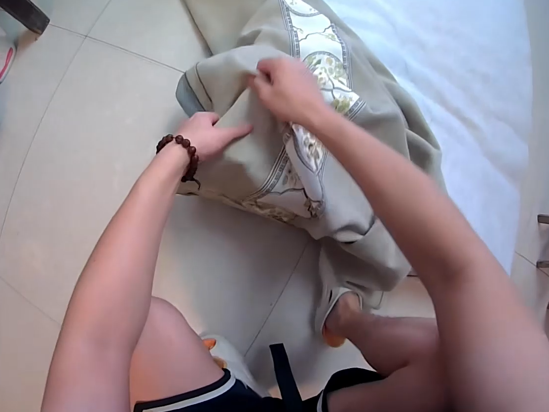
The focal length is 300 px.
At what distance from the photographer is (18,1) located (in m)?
0.45

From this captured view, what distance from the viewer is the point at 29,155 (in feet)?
2.09

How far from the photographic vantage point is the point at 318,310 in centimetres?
72.7

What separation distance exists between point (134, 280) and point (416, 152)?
0.52 meters

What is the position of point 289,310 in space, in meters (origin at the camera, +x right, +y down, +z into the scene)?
(0.044, 0.264, 0.735)

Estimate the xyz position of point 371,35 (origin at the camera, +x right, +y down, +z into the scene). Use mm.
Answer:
(273, -437, 683)

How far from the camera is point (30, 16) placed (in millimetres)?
516

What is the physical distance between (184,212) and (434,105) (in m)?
0.71

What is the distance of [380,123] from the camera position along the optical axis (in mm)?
517

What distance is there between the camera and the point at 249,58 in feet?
1.46

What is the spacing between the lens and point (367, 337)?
0.50 m

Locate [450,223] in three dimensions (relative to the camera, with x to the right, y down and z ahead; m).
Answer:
(0.167, 0.021, 0.253)

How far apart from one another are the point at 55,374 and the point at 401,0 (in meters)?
1.08

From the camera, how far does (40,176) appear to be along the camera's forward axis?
0.65m

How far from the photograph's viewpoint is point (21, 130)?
625 millimetres

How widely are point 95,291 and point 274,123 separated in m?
0.34

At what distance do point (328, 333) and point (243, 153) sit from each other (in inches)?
18.84

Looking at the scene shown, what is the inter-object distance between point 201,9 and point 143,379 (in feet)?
2.56
